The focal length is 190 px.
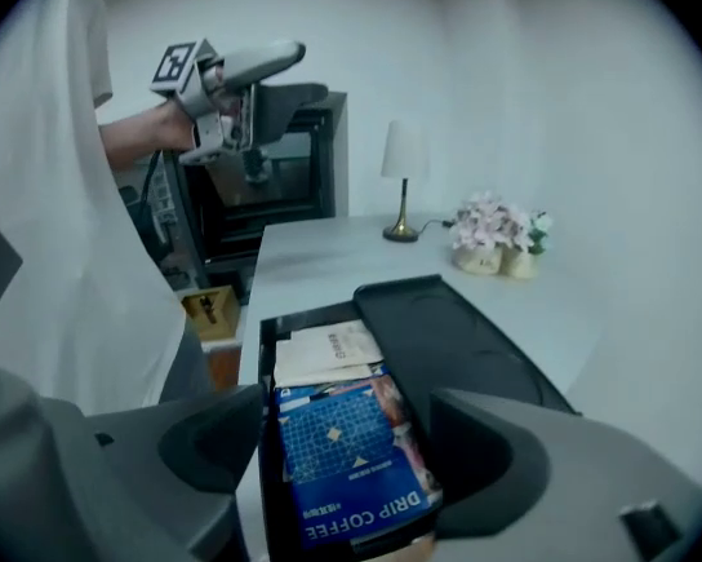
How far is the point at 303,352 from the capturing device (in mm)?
203

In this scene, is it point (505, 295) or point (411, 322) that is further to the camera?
point (505, 295)

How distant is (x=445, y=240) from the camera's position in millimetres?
674

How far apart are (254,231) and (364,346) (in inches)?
59.25

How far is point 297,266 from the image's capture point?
47.8 centimetres

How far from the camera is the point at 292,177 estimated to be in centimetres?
153.0

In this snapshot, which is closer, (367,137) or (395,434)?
(395,434)

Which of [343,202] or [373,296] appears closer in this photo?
[373,296]

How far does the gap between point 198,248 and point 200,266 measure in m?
0.121

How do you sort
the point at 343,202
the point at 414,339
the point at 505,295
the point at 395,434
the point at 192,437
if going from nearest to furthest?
the point at 192,437, the point at 395,434, the point at 414,339, the point at 505,295, the point at 343,202

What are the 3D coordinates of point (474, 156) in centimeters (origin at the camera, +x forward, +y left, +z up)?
(81.5, -62.5, 63.4)

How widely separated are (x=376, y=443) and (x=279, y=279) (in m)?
0.371

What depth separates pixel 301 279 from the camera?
1.386 feet

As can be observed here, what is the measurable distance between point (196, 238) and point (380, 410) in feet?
4.426

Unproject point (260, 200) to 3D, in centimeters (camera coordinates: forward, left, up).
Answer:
(155.9, 79.3, 71.6)

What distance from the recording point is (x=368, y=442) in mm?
130

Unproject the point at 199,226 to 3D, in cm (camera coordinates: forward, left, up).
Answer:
(101.1, 94.4, 35.5)

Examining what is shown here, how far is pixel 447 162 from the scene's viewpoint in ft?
3.208

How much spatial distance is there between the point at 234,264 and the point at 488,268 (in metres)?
1.312

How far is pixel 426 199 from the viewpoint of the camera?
1.064m

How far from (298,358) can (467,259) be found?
452mm

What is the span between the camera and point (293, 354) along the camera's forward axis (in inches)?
7.85

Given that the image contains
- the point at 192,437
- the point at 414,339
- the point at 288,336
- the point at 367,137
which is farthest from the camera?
the point at 367,137
